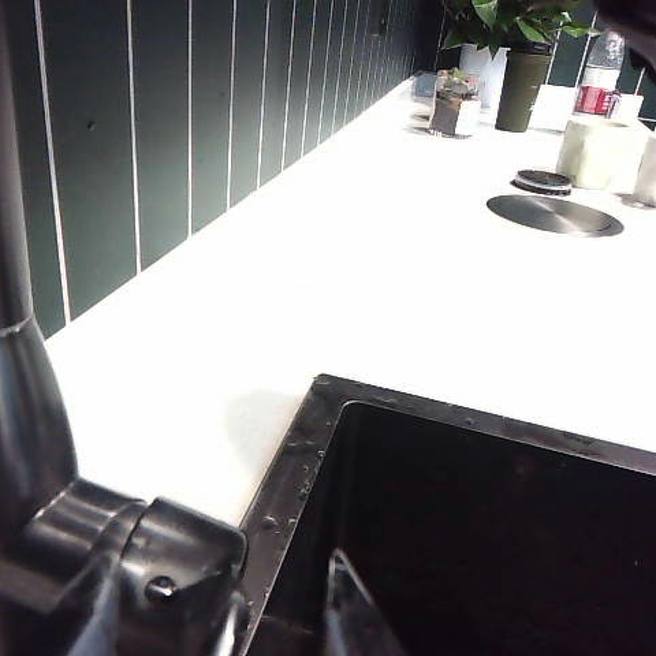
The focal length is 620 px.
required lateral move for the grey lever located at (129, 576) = left
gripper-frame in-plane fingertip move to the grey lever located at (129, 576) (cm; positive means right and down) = -3.1, 5.5
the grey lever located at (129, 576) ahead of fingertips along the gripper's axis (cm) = 4.6
